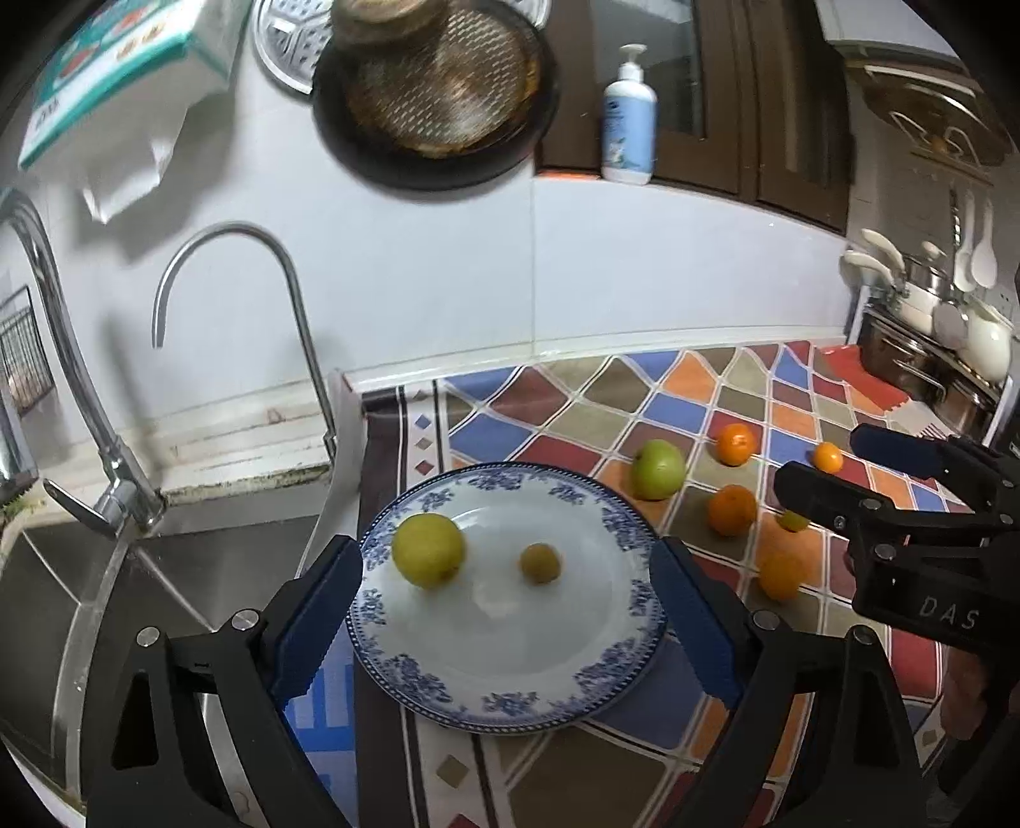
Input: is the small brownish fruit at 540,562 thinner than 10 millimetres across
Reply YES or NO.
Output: NO
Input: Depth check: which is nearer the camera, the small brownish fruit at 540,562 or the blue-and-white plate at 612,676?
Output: The blue-and-white plate
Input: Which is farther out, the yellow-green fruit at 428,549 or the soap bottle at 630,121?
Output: The soap bottle
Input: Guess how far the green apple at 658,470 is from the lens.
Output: 29 centimetres
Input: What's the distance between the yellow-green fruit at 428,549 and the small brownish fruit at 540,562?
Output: 7 centimetres
